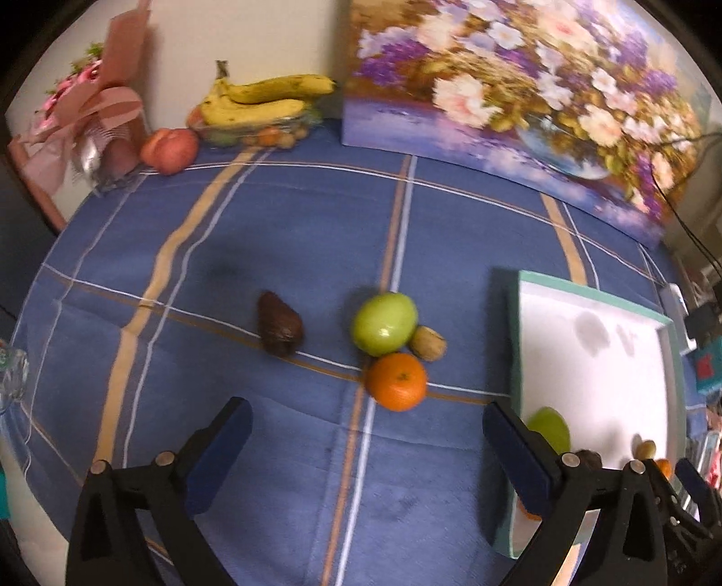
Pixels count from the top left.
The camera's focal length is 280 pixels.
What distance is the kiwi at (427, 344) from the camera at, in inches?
About 7.4 inches from the camera.
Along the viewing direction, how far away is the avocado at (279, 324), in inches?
It's roughly 7.3 inches from the lens.
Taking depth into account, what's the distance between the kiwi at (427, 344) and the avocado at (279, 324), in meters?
It's about 0.104 meters.
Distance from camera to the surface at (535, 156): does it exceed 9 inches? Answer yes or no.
Yes
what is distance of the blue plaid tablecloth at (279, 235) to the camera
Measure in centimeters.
Roughly 25.5 centimeters.
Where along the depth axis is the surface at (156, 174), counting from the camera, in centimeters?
Estimated at 33.7 centimeters.
